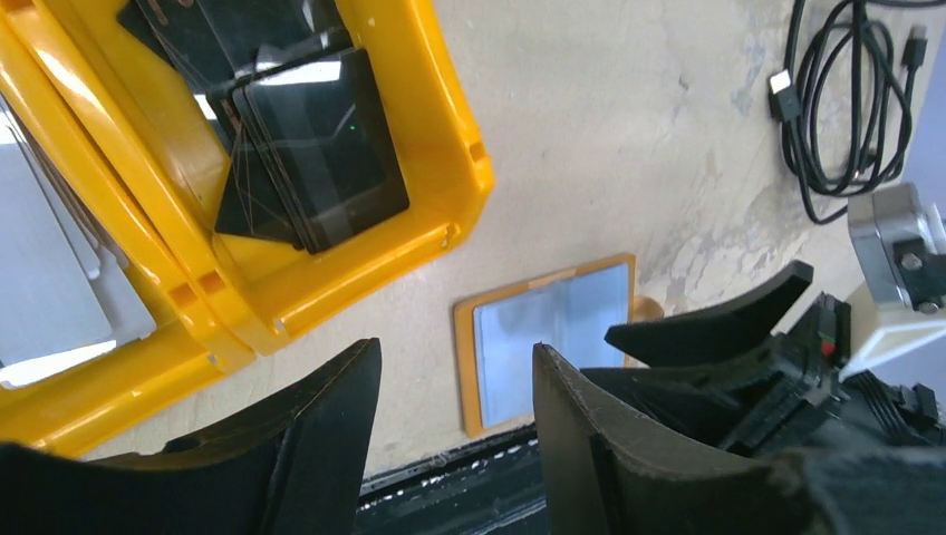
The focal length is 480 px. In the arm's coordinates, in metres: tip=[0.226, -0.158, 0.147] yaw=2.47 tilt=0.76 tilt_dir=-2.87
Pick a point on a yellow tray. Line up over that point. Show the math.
Yellow tray: pixel (446, 134)
Where the gripper would land: (366, 279)
Gap right in the picture ≈ 0.029 m
Gap up in the picture ≈ 0.066 m
Picture right, in the arm's axes = (cos(yaw), sin(yaw)) = (cos(2.47), sin(2.47)) = (-0.783, 0.622)
Picture up, in the arm's axes = (-sin(yaw), cos(yaw)) = (-0.622, -0.783)
Move = gap right · picture right + gap up · picture up = 0.029 · (-0.783, 0.622) + 0.066 · (-0.622, -0.783) = (-0.064, -0.034) m
New position = tip + move = (0.226, -0.158) + (-0.064, -0.034) = (0.162, -0.192) m
Length of the move = √((-0.064)² + (-0.034)²) = 0.072 m
Lined up to begin with (within 0.02 m)? 0.072 ≥ 0.02, so no
